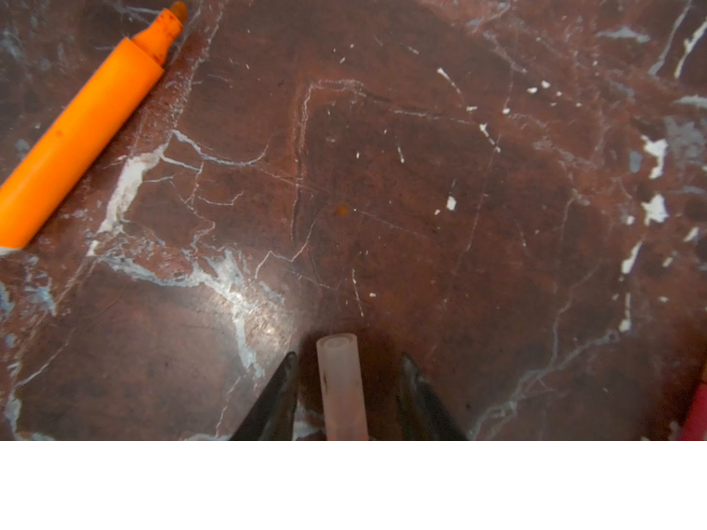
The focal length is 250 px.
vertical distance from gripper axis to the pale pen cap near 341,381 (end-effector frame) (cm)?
Down: 0.4 centimetres

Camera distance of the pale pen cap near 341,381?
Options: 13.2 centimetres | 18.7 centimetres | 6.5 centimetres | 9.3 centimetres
9.3 centimetres

